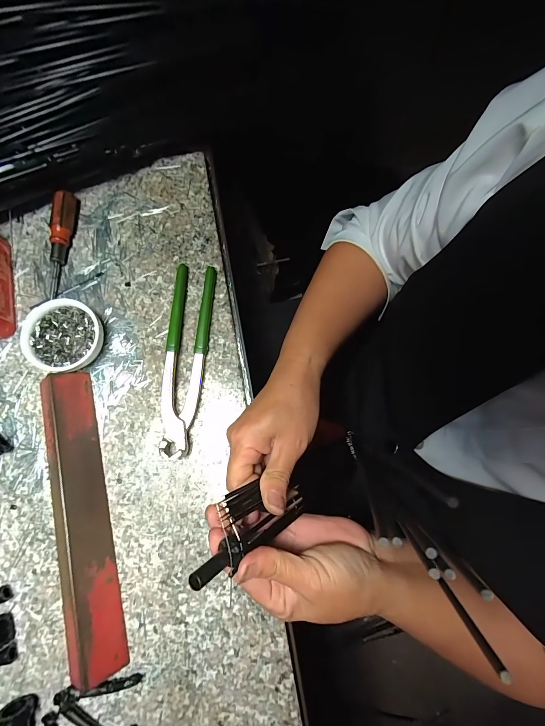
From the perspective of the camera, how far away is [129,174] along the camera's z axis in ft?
1.266

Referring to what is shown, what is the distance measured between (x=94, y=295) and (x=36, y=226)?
0.115m

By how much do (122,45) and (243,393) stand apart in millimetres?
341

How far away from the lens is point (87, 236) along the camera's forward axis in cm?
36.9

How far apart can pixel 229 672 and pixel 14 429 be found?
11.73 inches

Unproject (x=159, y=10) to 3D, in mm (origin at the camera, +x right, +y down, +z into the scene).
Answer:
(-99, -310, 285)

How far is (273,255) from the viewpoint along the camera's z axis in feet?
3.070

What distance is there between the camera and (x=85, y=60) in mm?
299

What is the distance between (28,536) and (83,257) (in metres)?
0.286

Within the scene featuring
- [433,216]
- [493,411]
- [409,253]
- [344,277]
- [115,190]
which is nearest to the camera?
[493,411]

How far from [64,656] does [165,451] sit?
7.49 inches

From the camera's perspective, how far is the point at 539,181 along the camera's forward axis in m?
0.189

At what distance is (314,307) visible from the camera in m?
0.315

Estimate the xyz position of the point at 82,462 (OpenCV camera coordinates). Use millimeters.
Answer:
(-175, 92, 299)

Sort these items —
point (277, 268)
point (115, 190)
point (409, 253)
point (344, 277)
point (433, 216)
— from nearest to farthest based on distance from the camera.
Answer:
point (433, 216) < point (409, 253) < point (344, 277) < point (115, 190) < point (277, 268)

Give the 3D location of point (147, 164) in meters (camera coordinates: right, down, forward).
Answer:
(-0.149, -0.237, 0.387)

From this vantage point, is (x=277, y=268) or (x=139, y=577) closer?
(x=139, y=577)

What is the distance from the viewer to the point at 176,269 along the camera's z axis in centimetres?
36.1

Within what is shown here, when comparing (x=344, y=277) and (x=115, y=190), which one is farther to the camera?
(x=115, y=190)

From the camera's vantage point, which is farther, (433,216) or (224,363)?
(224,363)

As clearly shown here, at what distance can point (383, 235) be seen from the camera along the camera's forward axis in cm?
31.2

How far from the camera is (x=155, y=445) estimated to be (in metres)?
0.318

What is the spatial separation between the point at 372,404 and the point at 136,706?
335 mm
